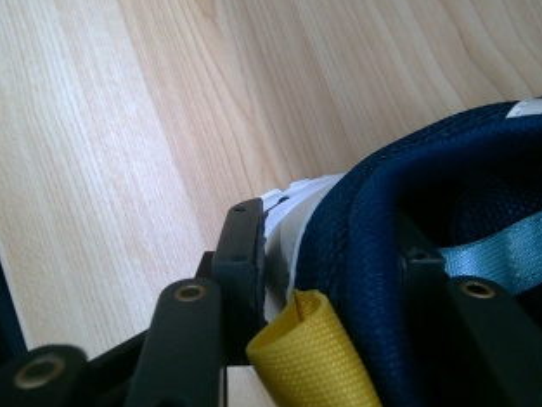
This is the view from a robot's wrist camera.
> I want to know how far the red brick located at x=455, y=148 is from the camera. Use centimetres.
No red brick in view, so I can't say.
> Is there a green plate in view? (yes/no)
No.
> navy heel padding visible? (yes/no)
Yes.
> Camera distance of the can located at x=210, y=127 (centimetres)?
There isn't a can in this view.
